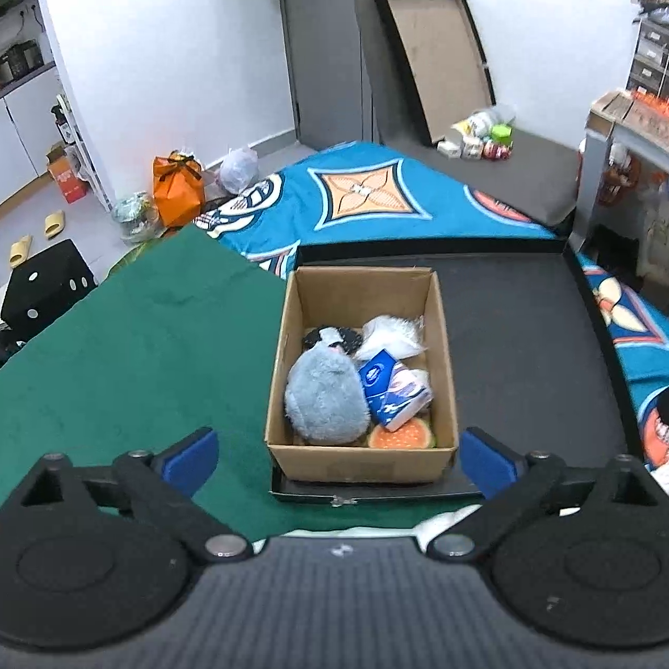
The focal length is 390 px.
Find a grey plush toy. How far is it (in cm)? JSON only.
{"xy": [326, 408], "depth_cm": 30.1}
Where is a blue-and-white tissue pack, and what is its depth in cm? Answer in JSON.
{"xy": [396, 394], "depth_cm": 32.3}
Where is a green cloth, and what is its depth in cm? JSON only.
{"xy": [169, 349], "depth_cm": 45.2}
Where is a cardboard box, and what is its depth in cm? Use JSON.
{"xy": [338, 297], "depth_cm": 40.0}
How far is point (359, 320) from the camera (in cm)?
42.4
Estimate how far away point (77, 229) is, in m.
1.345
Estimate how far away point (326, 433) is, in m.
0.304
